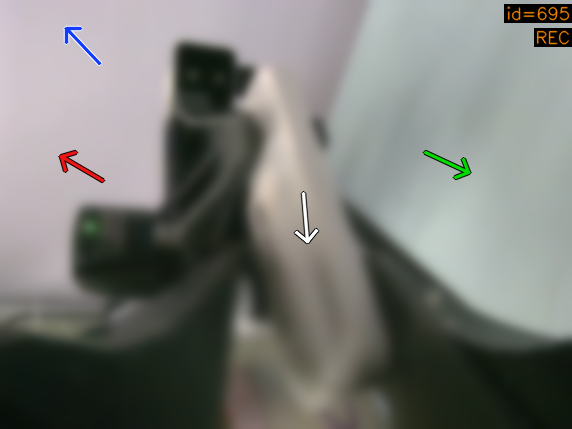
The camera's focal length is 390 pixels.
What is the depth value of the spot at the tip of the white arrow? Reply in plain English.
Looks like 118 mm.
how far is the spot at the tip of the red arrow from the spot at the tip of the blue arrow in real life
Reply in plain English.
About 176 mm, straight-line.
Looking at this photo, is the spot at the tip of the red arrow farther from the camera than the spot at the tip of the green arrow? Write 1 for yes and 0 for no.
1
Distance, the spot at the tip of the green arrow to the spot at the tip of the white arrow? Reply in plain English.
Roughly 300 mm in a straight line.
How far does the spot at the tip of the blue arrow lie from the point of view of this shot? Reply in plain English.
I'd say 513 mm.
